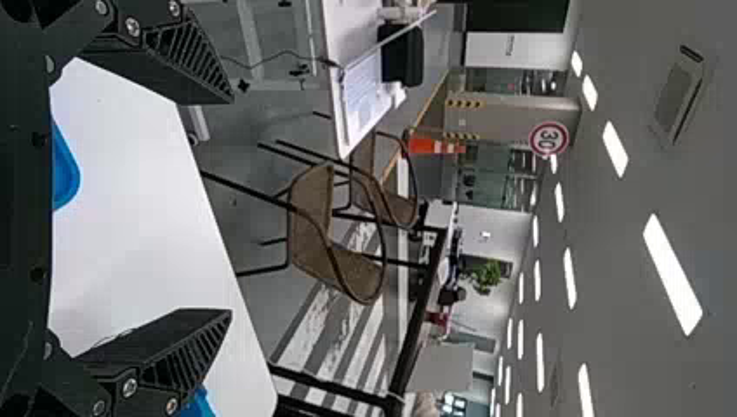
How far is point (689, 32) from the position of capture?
3.459 metres

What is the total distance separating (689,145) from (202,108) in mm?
3748

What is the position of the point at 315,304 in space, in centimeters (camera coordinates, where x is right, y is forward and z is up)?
(-42.0, 295.2, -77.0)

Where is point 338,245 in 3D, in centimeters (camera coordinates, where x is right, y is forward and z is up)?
(-15.3, 186.5, -19.2)

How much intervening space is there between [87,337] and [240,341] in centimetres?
30.8

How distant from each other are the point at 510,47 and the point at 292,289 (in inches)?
350.19

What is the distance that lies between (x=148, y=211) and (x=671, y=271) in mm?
3851

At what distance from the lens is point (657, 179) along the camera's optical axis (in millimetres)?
3621

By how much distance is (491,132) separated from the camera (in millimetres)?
7992

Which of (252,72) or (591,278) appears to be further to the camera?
(591,278)

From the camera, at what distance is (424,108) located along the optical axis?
21.168ft

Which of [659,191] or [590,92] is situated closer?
[659,191]

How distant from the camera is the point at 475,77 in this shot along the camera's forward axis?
32.410ft

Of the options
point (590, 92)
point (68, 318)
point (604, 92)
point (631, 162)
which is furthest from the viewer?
point (590, 92)

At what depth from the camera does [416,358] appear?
1.640 meters

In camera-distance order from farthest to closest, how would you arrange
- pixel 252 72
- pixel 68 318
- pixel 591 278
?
1. pixel 591 278
2. pixel 252 72
3. pixel 68 318

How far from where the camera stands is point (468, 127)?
8100mm

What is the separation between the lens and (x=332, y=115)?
3.621ft

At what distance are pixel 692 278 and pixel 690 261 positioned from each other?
0.138m

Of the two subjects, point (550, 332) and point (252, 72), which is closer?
point (252, 72)

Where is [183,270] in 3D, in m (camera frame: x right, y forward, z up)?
(-0.264, 0.533, -0.090)

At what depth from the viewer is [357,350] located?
13.962 ft

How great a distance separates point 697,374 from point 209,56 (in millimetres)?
3661
